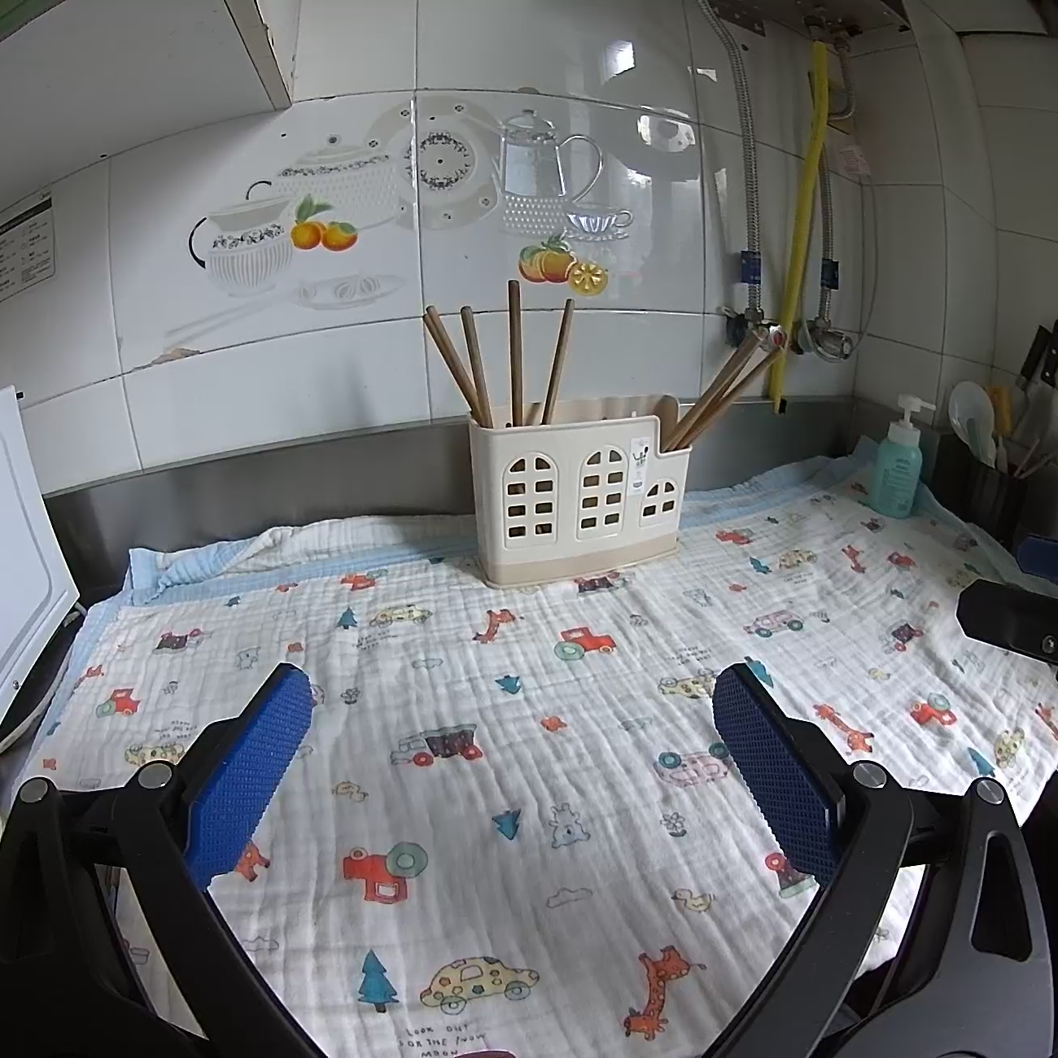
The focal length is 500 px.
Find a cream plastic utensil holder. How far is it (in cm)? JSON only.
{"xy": [580, 494], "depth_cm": 40.9}
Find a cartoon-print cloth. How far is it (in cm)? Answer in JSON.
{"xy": [513, 842], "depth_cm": 22.1}
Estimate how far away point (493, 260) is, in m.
0.46
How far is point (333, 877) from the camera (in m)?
0.20
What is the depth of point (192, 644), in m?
0.36
